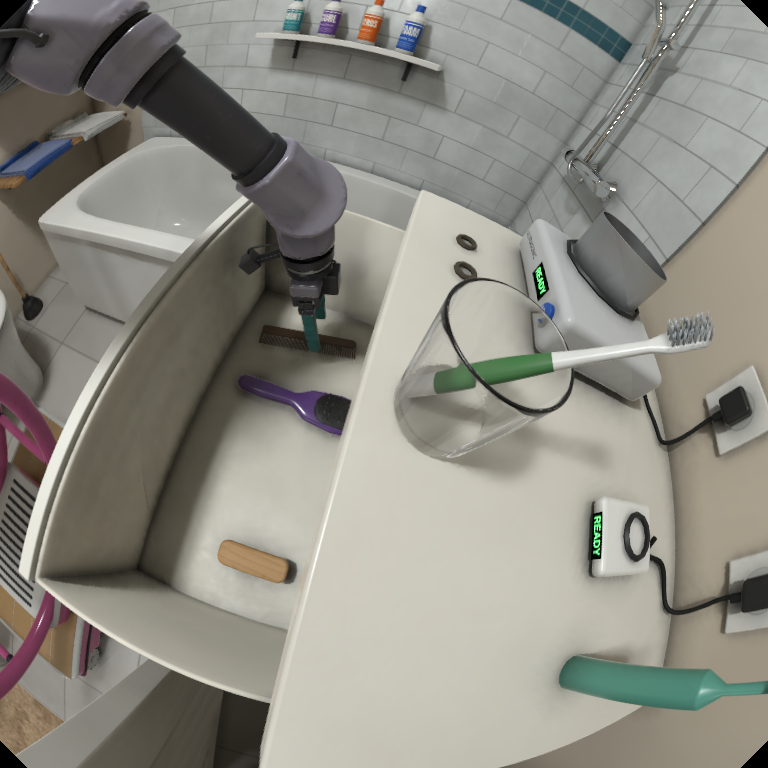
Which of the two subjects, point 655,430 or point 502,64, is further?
point 502,64

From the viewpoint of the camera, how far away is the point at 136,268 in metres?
0.70

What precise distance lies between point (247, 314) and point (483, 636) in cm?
57.7

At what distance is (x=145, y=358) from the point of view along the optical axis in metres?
0.26

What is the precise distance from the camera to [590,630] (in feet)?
0.54

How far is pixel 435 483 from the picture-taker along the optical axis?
195 mm

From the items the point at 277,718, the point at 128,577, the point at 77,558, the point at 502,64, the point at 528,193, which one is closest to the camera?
the point at 277,718

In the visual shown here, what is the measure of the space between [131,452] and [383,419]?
29.4 centimetres

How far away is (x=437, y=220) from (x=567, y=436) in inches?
11.29

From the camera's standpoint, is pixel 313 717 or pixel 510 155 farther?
pixel 510 155

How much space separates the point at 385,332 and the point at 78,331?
1.54 m

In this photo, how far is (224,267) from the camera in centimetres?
37.2

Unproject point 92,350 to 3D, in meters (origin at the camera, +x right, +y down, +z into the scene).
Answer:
(-1.228, -0.141, 0.925)

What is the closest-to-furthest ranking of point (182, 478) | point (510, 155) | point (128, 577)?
point (128, 577) → point (182, 478) → point (510, 155)

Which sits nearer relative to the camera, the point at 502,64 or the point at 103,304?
the point at 502,64

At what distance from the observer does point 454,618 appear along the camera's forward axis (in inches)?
6.10

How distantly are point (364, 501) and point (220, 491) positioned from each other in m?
0.32

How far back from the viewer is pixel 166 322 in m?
0.28

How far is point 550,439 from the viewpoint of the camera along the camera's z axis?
24.1 cm

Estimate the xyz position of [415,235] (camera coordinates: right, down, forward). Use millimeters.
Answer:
(34, -162, 319)

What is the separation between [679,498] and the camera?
25.7cm

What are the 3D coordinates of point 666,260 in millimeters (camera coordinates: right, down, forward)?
(477, -209, 352)

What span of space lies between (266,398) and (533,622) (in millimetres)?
447
